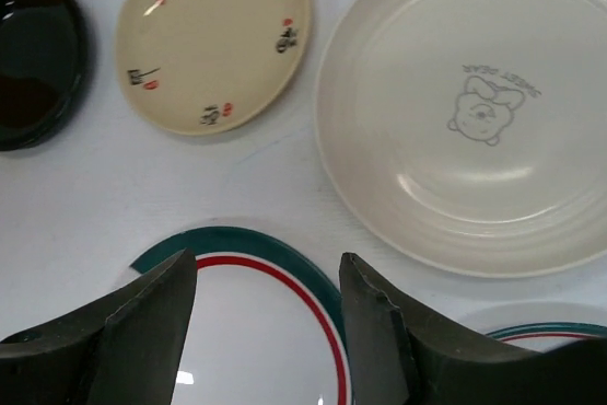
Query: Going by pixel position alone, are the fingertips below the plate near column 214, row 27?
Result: yes
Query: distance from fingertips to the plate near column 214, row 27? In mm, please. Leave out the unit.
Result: 225
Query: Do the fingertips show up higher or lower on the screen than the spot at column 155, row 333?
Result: higher
